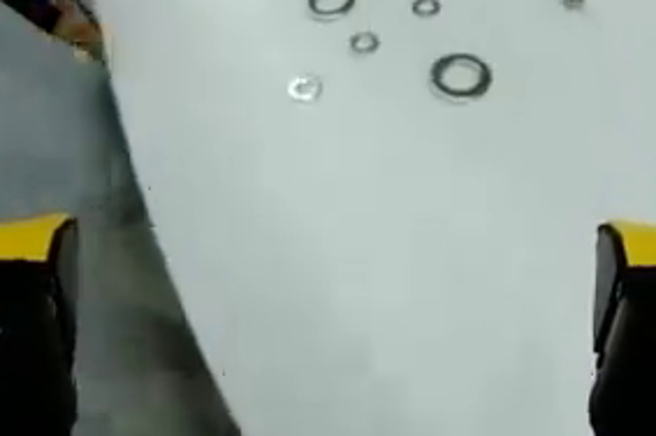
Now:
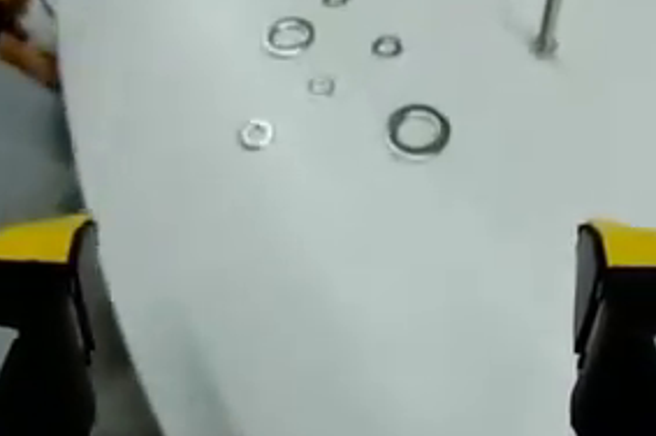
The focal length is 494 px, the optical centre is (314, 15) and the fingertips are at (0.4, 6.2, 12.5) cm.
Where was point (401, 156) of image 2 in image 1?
[446, 98]
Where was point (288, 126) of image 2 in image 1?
[334, 79]
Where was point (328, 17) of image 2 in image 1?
out of view
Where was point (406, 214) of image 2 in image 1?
[455, 149]
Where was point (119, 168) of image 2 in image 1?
[165, 128]
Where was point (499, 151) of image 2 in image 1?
[536, 98]
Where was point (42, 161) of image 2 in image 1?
[88, 125]
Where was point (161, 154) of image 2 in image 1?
[210, 111]
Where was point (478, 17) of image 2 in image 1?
out of view
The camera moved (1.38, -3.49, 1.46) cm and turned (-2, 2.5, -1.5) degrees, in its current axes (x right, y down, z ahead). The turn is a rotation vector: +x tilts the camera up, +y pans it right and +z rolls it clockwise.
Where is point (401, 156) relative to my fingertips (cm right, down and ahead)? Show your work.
Match in image 1: (446, 98)
Lens distortion: small
Corrected for the turn = (446, 98) rotated by (2, -2.5, 1.5) degrees = (421, 83)
Parallax in y = 83 − 156 = -73 px
Pixels from centre = 83 − 15 = 68 px
Depth = (focal length × move down − pixels from centre × move ahead) / parallax = (494 × (-3.49) − 68 × 1.46) / (-73) = (-1724.06 − 99.28) / (-73) = -1823.34 / (-73) = 25.0 cm
Right of the camera ≈ 4.6 cm
Down from the camera ≈ 7.4 cm
From the fingertips = (right, down, depth) − fingertips = (4.6, 7.4, 25.0) − (0.4, 6.2, 12.5) = (4.2, 1.2, 12.5) cm
Is that point where the fingertips would close? no
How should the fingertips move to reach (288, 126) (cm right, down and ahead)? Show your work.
Match in image 1: (334, 79)
Lens distortion: small
Corrected for the turn = (334, 79) rotated by (2, -2.5, 1.5) degrees = (311, 62)
Parallax in y = 62 − 126 = -64 px
Pixels from centre = 62 − 15 = 47 px
Depth = (focal length × move down − pixels from centre × move ahead) / parallax = (494 × (-3.49) − 47 × 1.46) / (-64) = (-1724.06 − 68.62) / (-64) = -1792.68 / (-64) = 28.0 cm
Right of the camera = (x − centre x) × depth / focal length = (288 − 314) × 28.0 / 494 = -1.5 cm
Down from the camera = (y − centre y) × depth / focal length = (126 − 15) × 28.0 / 494 = 6.3 cm
From the fingertips = (right, down, depth) − fingertips = (-1.5, 6.3, 28.0) − (0.4, 6.2, 12.5) = (-1.9, 0.1, 15.5) cm
Is that point where the fingertips would close? no
